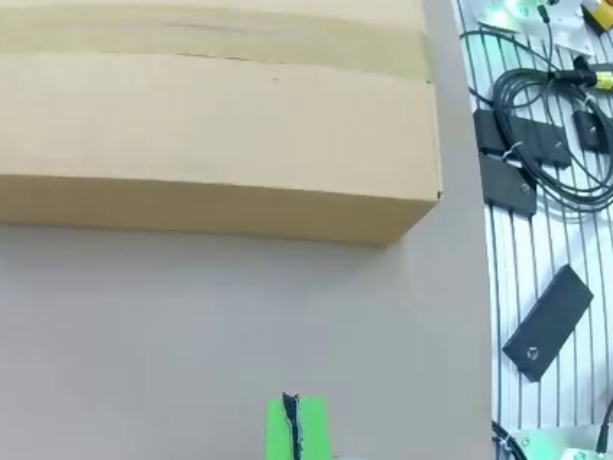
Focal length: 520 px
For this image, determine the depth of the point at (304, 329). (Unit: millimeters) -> ~403 mm
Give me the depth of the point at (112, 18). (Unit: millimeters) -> ~352 mm
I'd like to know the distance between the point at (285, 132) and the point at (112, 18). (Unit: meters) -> ~0.160 m
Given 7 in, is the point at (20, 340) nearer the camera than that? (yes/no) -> No
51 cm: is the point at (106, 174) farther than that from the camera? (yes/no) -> No
